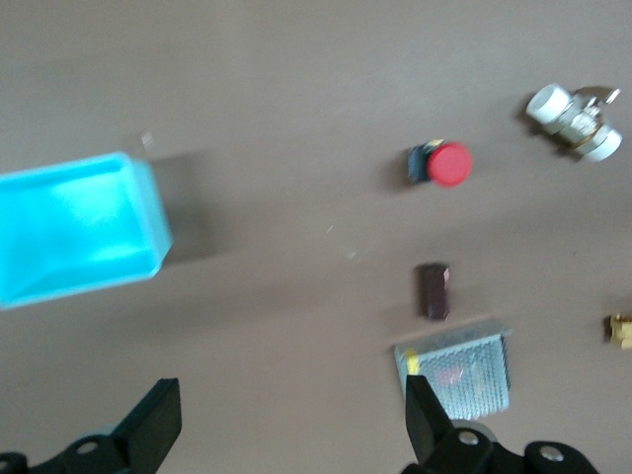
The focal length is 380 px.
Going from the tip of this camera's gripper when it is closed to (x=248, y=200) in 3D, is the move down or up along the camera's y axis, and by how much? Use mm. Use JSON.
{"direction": "up", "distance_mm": 105}

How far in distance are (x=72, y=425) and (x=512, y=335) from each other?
54.3 centimetres

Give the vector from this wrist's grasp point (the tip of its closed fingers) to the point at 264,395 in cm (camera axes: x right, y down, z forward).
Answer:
(-5.6, 12.5, 29.9)

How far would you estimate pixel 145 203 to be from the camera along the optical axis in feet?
1.16

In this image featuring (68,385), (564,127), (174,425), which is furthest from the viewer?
(68,385)

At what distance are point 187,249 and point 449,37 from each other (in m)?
0.35

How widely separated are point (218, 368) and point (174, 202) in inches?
7.86

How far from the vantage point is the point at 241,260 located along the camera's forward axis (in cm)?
42.2

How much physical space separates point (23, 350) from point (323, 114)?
42.0 cm

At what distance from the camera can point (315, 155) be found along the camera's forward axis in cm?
40.4

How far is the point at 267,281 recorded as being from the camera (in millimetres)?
431

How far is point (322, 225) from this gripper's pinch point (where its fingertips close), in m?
0.27

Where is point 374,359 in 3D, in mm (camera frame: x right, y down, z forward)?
(68, 145, 466)

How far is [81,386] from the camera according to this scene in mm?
439

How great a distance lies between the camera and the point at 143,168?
37.5 centimetres

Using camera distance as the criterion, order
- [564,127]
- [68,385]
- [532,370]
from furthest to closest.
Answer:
[532,370] > [68,385] > [564,127]

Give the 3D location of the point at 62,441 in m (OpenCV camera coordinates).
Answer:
(-0.306, 0.239, 0.452)

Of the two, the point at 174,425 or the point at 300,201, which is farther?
the point at 300,201

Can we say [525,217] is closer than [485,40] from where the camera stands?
No

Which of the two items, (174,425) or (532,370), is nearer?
(174,425)

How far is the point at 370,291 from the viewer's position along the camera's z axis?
44.5 cm

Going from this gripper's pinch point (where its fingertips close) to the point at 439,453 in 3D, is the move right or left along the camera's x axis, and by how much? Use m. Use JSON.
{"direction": "right", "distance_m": 0.042}

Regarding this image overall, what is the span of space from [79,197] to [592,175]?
564 millimetres

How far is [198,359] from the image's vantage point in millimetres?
445

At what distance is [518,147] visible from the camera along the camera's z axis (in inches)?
16.66

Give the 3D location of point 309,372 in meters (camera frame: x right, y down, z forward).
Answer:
(-0.011, 0.159, 0.462)

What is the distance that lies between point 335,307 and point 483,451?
0.35 metres
